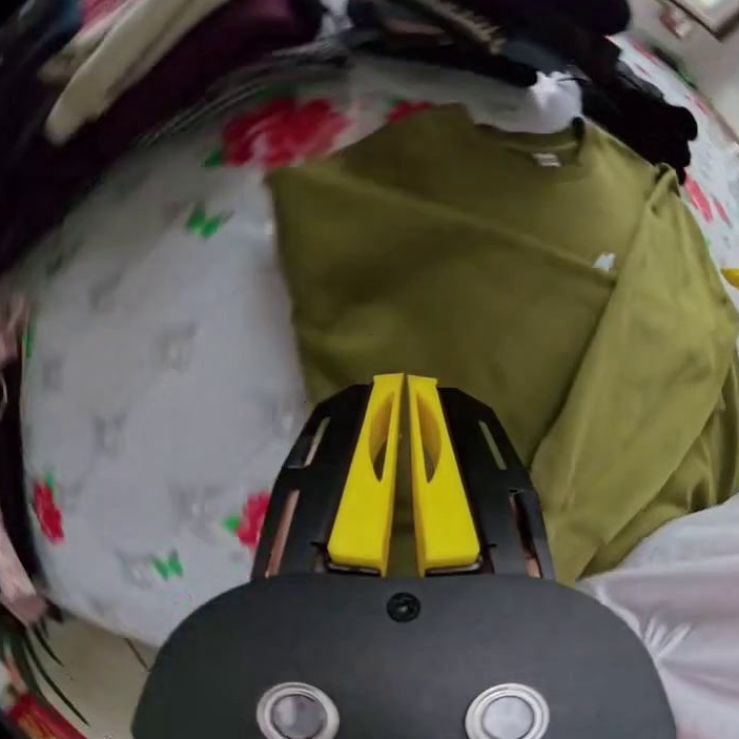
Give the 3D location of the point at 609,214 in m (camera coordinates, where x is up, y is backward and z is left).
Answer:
(0.175, -0.228, -0.256)

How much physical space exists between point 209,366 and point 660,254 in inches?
19.38

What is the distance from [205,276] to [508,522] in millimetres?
266

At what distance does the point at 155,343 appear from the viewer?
0.719ft

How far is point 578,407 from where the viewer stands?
0.205 m

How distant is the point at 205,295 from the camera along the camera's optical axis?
22.4cm

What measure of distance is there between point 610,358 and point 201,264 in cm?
37.4

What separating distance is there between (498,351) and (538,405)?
0.055 meters

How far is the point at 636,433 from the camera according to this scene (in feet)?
0.674

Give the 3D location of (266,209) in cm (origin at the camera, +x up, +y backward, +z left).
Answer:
(14.0, -23.4, 9.4)

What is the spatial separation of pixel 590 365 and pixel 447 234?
0.166 meters

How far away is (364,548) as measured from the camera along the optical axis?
0.061 metres

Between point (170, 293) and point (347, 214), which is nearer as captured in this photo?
point (347, 214)

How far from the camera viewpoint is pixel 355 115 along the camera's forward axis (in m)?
0.250

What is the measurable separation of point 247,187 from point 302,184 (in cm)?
11.5

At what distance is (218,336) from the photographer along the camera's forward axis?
0.724 ft

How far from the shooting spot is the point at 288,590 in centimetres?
4.8

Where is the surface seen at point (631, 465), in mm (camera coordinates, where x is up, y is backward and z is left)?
(-91, -199, -245)

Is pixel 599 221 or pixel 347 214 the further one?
pixel 599 221

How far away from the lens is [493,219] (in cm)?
22.3
